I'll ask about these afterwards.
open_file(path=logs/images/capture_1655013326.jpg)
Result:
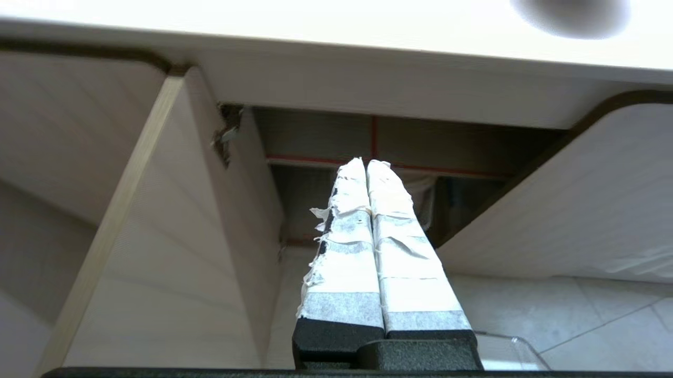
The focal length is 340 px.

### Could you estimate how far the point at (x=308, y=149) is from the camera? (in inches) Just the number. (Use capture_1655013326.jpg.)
27.3

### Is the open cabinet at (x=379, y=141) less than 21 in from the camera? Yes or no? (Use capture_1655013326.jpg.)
no

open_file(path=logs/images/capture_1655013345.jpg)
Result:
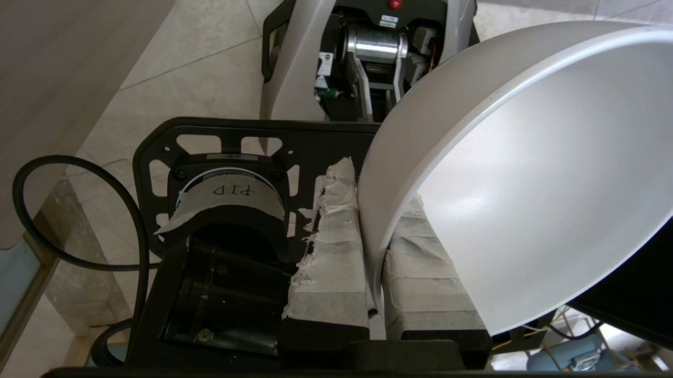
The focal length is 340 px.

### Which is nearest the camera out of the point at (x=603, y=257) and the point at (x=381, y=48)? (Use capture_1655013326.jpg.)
point at (x=381, y=48)

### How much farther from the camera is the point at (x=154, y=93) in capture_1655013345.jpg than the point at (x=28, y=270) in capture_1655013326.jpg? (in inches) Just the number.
13.5

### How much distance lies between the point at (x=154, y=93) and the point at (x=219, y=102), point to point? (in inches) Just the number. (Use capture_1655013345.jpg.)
7.5

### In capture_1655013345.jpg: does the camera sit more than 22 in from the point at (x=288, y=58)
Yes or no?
yes

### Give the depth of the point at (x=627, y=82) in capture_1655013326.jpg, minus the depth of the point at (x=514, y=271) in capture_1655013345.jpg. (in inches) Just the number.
2.5

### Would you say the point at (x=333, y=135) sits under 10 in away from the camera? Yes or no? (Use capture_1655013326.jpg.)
no

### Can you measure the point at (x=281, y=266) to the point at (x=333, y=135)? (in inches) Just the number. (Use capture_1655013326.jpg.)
18.6

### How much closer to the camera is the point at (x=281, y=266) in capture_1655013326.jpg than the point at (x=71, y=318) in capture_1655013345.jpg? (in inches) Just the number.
24.0

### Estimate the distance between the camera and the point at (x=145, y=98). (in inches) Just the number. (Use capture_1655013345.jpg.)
40.2

